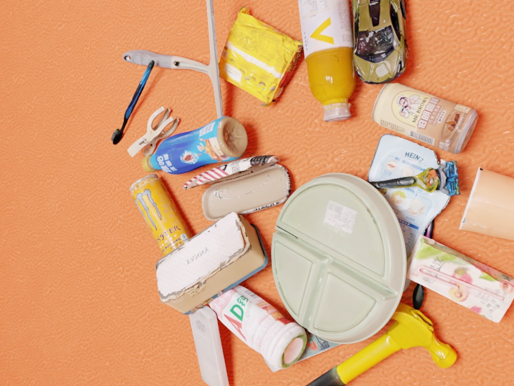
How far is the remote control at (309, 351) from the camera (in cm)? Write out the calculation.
Edges: (271, 370), (335, 343)
Actual span parallel to the image plane ≈ 10.5 cm
Span in the image = √((335 - 271)² + (370 - 343)²) = 69 px
Focal length ≈ 510 px
Depth = focal length × actual span / span in the image = 510 × 10.5 / 69 = 77.6 cm
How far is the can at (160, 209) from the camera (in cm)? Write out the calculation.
Edges: (141, 178), (178, 247)
Actual span parallel to the image plane ≈ 13.2 cm
Span in the image = √((178 - 141)² + (247 - 178)²) = 78 px
Depth = focal length × actual span / span in the image = 510 × 13.2 / 78 = 86.3 cm
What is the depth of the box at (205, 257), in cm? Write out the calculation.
Edges: (159, 295), (258, 233)
Actual span parallel to the image plane ≈ 17.9 cm
Span in the image = √((258 - 159)² + (295 - 233)²) = 117 px
Depth = focal length × actual span / span in the image = 510 × 17.9 / 117 = 78.0 cm
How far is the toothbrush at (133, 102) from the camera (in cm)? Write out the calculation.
Edges: (154, 61), (113, 144)
Actual span parallel to the image plane ≈ 16.1 cm
Span in the image = √((154 - 113)² + (144 - 61)²) = 93 px
Depth = focal length × actual span / span in the image = 510 × 16.1 / 93 = 88.3 cm
